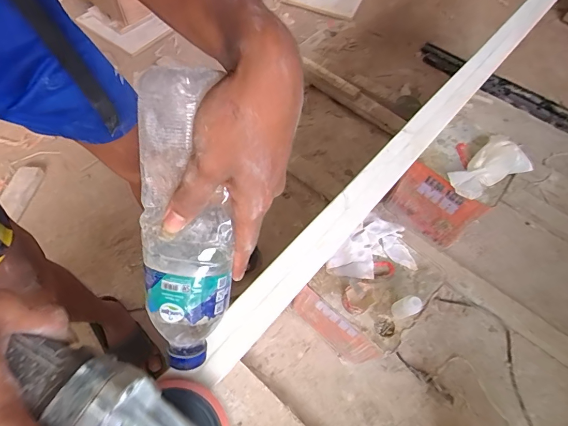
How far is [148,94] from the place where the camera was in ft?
0.74

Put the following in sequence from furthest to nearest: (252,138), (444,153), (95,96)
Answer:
(444,153) → (95,96) → (252,138)

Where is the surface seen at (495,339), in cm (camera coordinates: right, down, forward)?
(58.1, 34.8, 102.2)

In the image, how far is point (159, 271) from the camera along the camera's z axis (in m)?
0.26

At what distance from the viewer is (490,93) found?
152.7 cm

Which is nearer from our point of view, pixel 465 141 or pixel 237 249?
pixel 237 249

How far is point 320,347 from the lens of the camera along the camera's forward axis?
1008 mm

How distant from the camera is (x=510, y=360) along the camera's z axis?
3.305 feet

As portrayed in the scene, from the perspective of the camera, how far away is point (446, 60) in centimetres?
150.1

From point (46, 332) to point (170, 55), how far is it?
154.0 centimetres

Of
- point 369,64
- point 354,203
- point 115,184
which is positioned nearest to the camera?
point 354,203

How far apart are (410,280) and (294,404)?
42.0 centimetres

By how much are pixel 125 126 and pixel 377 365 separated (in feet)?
2.62

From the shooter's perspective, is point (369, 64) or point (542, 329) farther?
point (369, 64)

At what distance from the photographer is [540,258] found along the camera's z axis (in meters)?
1.15

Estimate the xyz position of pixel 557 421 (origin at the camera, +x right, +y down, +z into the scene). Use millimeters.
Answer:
(692, 528, 939)

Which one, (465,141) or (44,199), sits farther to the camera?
(44,199)

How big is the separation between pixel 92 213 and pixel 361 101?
1013 mm

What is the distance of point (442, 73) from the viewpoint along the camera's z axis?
1499mm

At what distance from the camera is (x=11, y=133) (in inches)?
52.03

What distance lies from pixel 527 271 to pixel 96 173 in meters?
1.36

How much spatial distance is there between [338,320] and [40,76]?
0.70 m

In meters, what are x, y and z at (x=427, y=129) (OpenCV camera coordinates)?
(0.179, -0.104, 0.464)
